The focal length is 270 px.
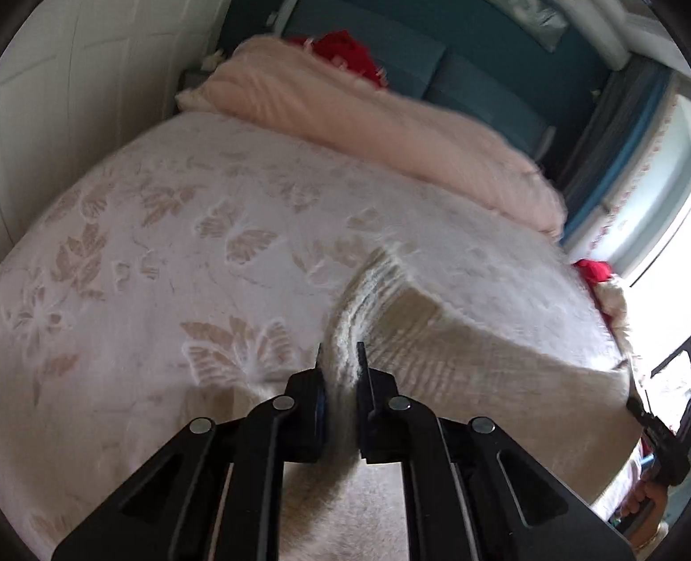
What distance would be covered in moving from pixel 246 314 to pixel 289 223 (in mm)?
184

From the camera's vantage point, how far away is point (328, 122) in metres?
0.67

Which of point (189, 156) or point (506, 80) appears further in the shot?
point (506, 80)

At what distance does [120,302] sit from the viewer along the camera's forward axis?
0.23 metres

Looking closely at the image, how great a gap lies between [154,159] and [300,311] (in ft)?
1.37

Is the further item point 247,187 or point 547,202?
point 547,202

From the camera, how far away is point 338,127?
2.240 ft

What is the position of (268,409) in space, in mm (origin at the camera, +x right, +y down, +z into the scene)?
(-23, 38, 73)

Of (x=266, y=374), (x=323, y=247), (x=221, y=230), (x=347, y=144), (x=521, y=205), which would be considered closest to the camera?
(x=266, y=374)

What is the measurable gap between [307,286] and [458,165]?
749 mm

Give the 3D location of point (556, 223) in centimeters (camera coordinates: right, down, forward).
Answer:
(116.9, -31.8, 117.3)

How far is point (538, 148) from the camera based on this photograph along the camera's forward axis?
1.42 m

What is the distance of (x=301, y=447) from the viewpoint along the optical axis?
0.07m

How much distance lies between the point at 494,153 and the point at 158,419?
138.4cm

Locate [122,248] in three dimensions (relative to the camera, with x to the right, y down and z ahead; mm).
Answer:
(-285, -42, 266)

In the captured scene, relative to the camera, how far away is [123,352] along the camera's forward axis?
0.657ft

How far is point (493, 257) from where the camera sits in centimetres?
67.5

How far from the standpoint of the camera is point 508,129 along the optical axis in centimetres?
137.1

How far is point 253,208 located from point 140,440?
0.36 m

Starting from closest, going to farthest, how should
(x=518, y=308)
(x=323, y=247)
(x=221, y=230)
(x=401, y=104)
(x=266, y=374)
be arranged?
(x=266, y=374)
(x=221, y=230)
(x=323, y=247)
(x=518, y=308)
(x=401, y=104)

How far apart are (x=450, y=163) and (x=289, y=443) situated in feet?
3.06

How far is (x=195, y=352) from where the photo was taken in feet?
0.78
